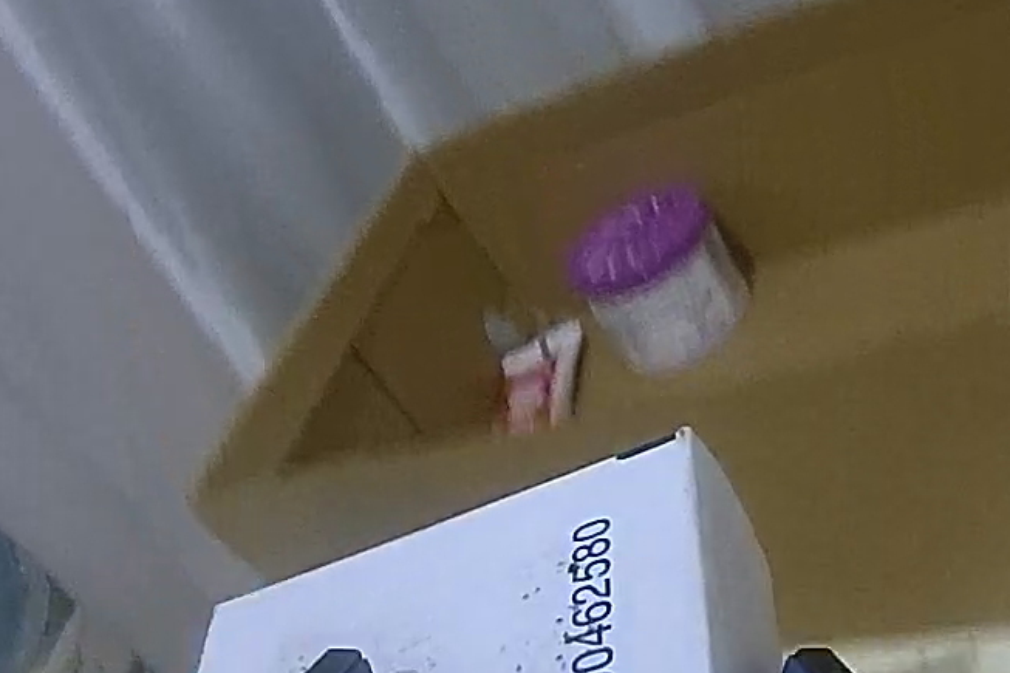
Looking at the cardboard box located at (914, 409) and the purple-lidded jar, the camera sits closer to the cardboard box.
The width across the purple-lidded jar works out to two inches.
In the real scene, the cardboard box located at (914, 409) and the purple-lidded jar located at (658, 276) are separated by eight inches, point to point.
